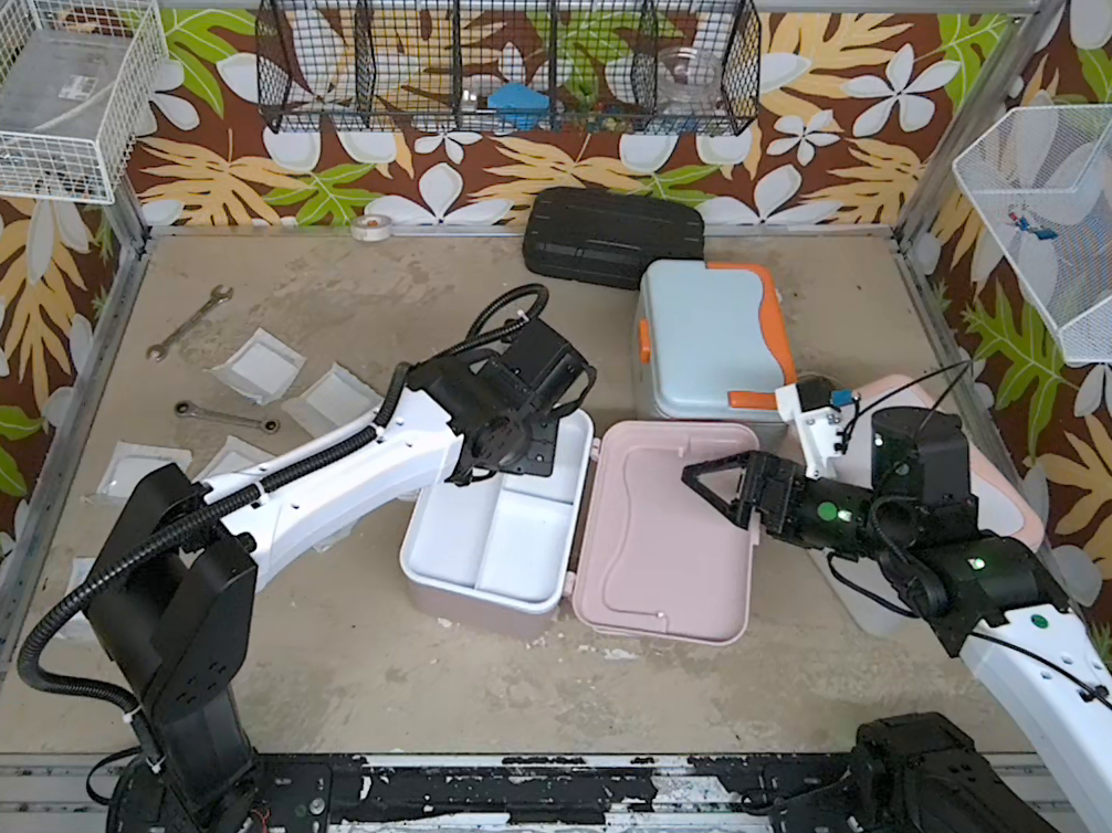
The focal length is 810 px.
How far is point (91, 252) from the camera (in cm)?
115.4
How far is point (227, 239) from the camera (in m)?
1.26
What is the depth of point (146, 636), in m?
0.46
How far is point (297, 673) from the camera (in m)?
0.84
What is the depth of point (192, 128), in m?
1.13
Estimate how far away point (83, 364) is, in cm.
113.2
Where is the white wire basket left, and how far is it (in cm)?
(40, 103), 86.6 cm
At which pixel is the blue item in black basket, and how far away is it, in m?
(522, 107), 0.964 m
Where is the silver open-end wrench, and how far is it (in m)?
(218, 293), 1.156 m
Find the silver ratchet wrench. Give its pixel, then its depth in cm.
(186, 409), 103.1 cm
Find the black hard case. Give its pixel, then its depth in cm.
(610, 235), 112.1 cm
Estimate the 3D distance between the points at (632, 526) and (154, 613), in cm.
47.8
